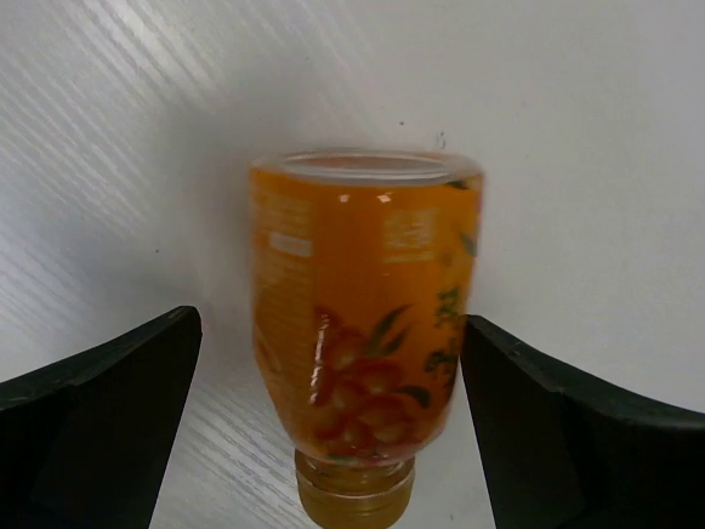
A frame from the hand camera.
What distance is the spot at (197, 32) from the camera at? 142 mm.
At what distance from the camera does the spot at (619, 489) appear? 63 mm.
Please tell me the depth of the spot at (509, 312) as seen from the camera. 192 mm.
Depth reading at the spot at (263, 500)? 186 mm.
